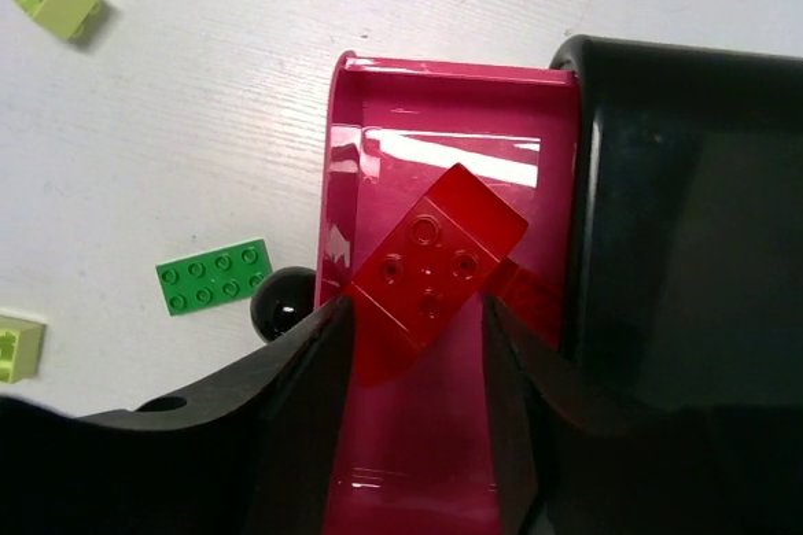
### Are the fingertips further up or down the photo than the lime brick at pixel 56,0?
Down.

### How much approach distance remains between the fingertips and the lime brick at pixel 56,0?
19.6cm.

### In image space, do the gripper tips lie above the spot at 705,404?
Yes.

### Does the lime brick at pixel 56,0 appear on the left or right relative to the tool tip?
Left.

